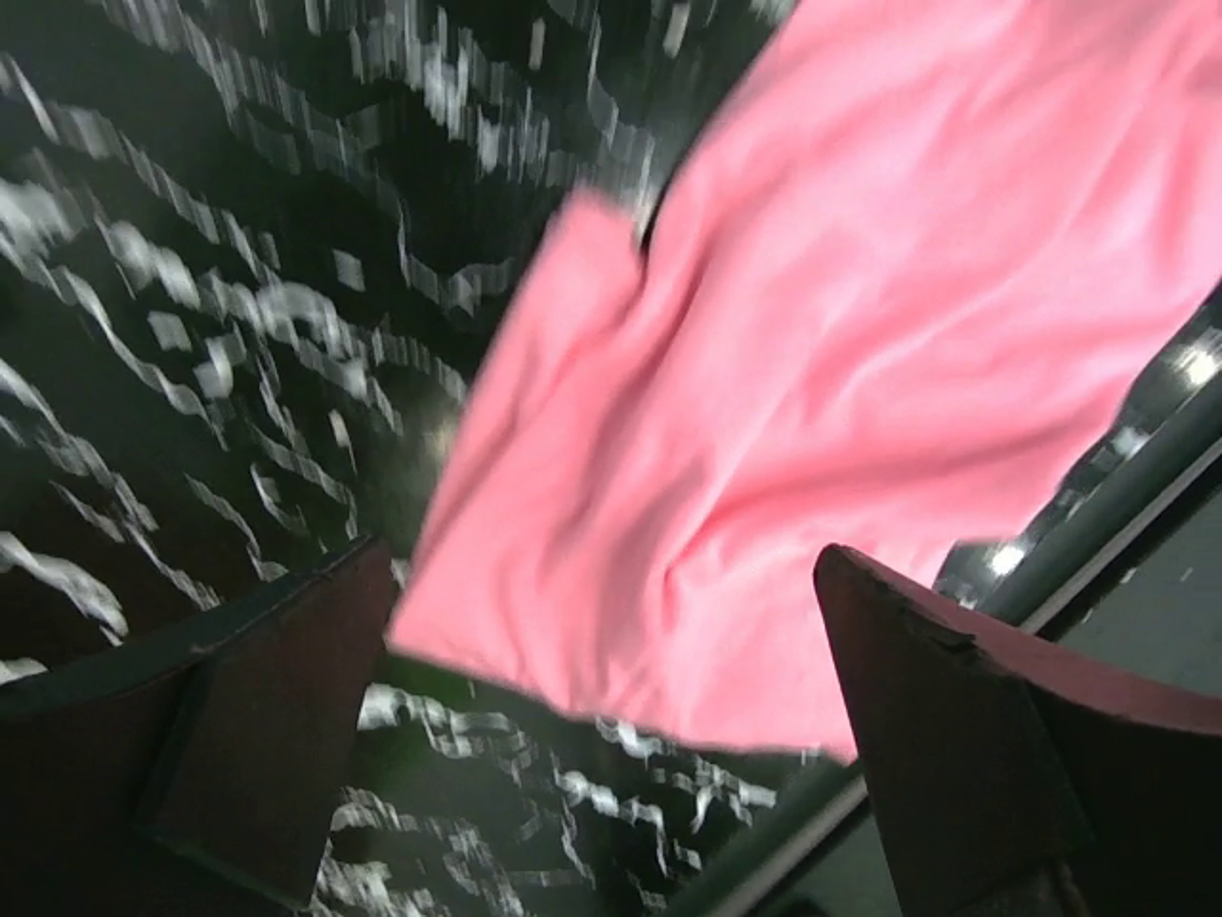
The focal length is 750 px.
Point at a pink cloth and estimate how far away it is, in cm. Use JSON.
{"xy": [944, 224], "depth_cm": 27.3}
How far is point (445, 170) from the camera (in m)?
0.263
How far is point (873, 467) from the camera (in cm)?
28.1
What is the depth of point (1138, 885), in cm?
6.4
